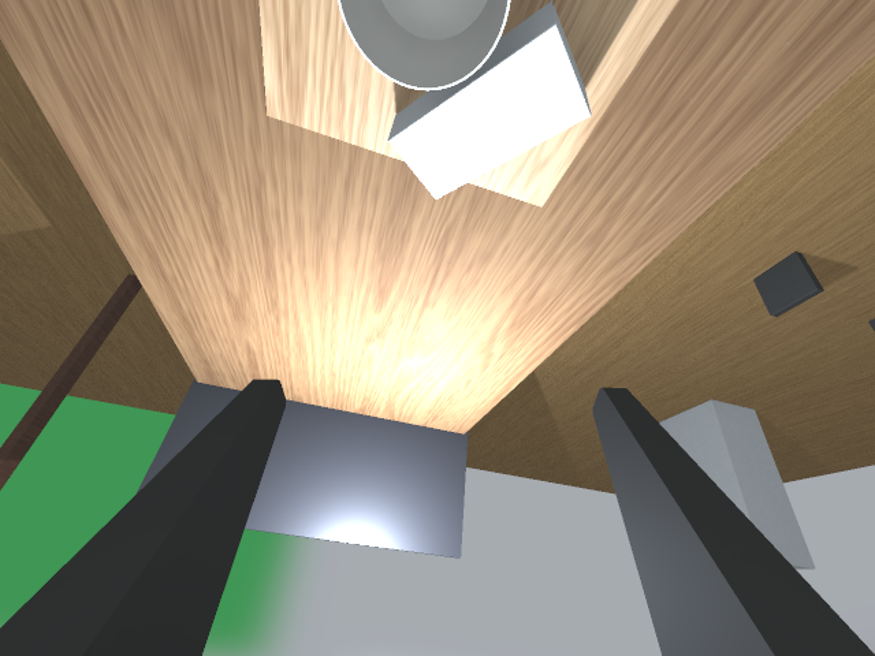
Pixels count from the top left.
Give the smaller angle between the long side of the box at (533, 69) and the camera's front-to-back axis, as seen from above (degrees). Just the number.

50

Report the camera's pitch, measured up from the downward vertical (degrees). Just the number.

56

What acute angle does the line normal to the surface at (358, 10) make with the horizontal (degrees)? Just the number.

7

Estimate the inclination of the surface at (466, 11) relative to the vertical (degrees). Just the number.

90

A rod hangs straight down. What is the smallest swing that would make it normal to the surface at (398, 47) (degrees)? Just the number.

80

